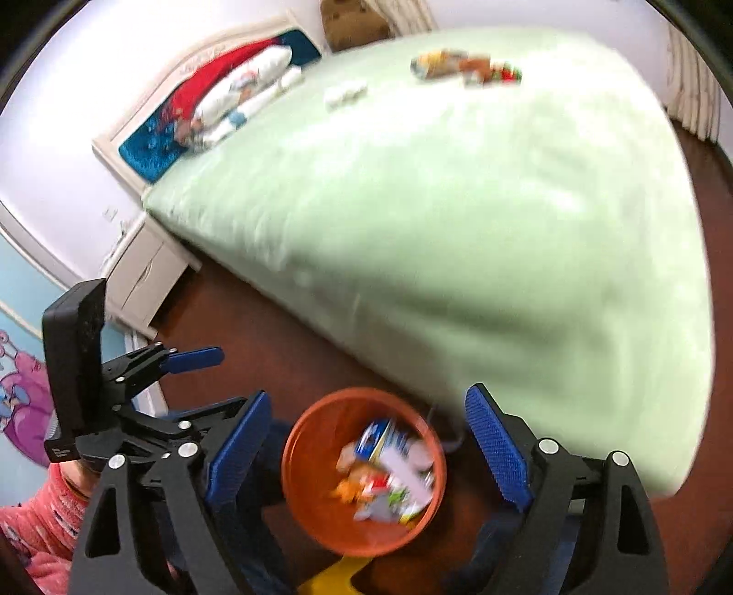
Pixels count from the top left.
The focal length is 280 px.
Going straight from the pale green sheet @ (x=458, y=219) to the point at (x=461, y=359) covers 8.4 cm.
From the camera's viewpoint, the farther of the pale green sheet @ (x=458, y=219) and the point at (x=150, y=278) is the point at (x=150, y=278).
In camera coordinates, the point at (x=223, y=126) has a depth of 94.5 cm.
Along the camera's viewing axis, the point at (x=193, y=287) is 136.4 cm out.
As for the point at (x=461, y=359) and the point at (x=188, y=461), the farther away is the point at (x=461, y=359).
Relative to the camera, the point at (x=287, y=286) sits at a depth of 33.5 cm.
The camera sees the point at (x=197, y=331) at a depth of 114.8 cm.
